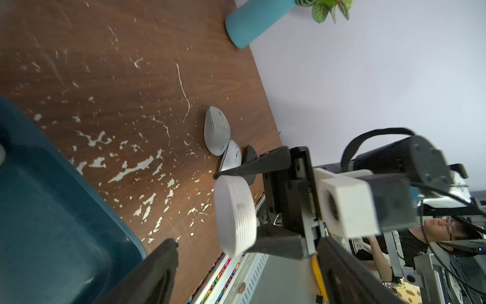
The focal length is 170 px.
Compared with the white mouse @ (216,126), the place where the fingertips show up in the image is lower.
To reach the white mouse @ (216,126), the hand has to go left.
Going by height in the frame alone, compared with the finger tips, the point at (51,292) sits lower.
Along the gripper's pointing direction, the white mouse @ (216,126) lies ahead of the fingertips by 0.288 m.
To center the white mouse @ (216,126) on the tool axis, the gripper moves 0.059 m left and 0.035 m down.
